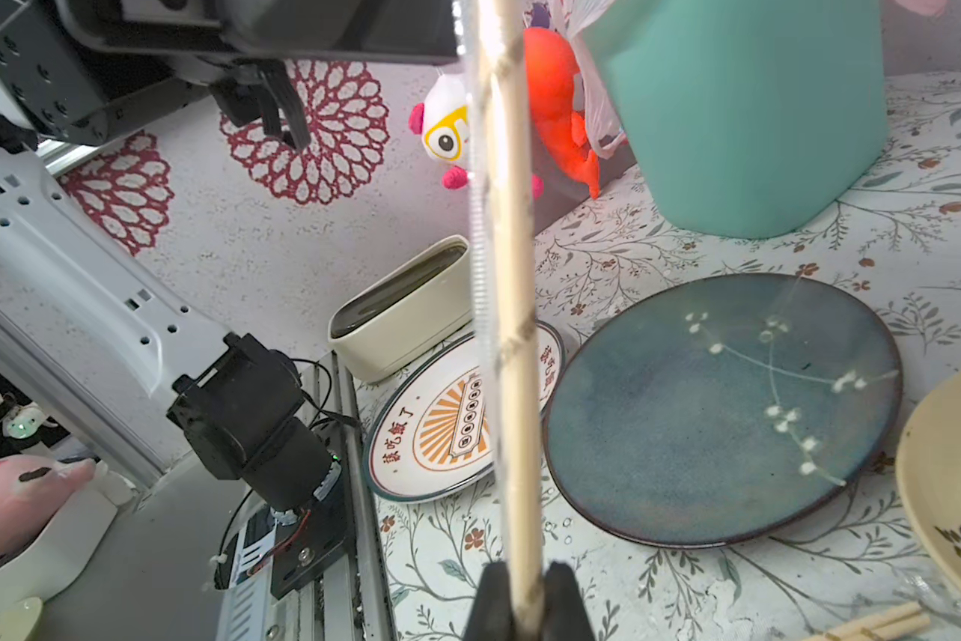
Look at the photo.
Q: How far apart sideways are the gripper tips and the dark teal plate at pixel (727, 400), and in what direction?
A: 12 cm to the right.
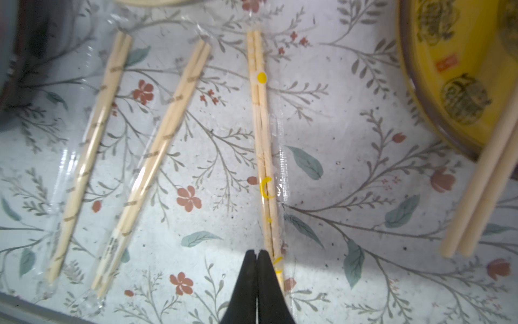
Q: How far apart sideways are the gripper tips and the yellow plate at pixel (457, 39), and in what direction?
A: 10 cm to the right.
